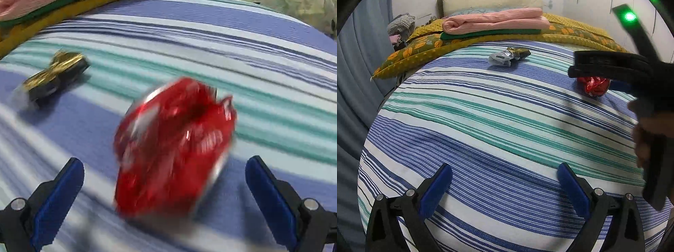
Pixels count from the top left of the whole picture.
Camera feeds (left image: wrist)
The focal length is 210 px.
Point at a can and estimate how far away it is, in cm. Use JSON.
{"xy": [175, 149], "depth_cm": 9.5}
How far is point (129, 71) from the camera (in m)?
0.202
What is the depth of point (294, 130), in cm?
13.8
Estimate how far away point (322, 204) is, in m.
0.100
